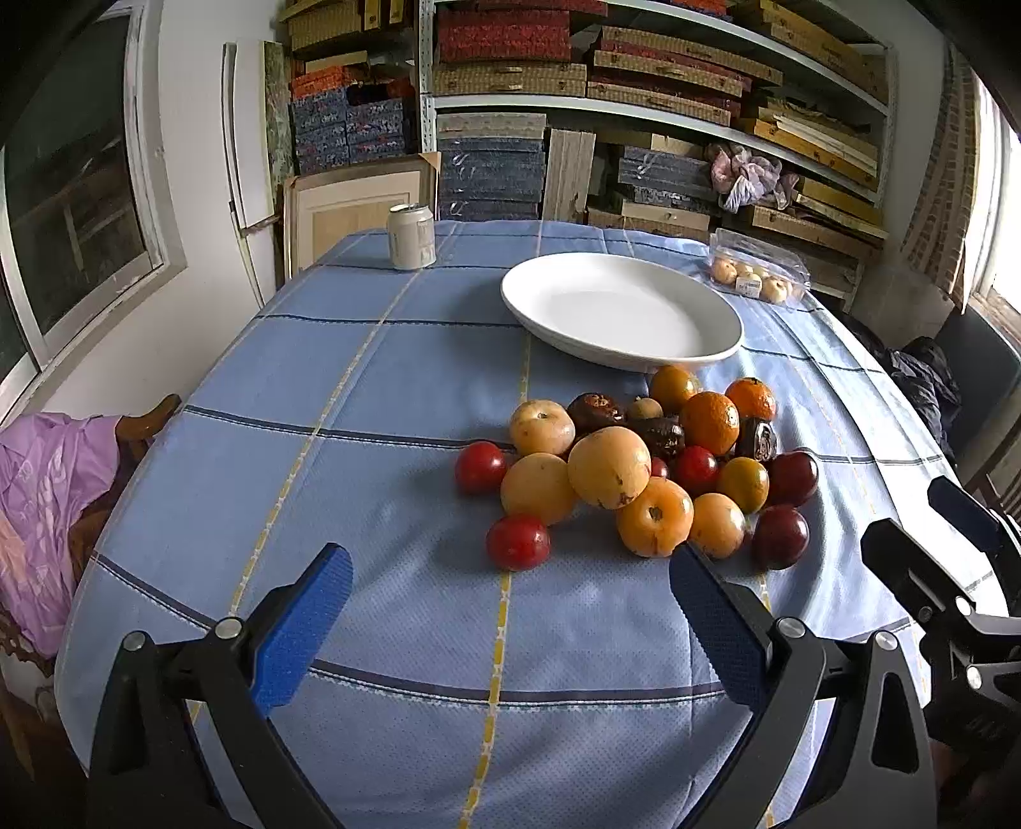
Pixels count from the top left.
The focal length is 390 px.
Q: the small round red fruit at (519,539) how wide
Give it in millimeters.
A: about 33 mm
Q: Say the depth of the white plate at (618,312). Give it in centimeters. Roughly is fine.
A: about 41 cm
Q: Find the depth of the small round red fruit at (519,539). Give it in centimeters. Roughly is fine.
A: about 19 cm
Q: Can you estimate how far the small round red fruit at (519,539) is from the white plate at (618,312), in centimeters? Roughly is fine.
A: about 31 cm
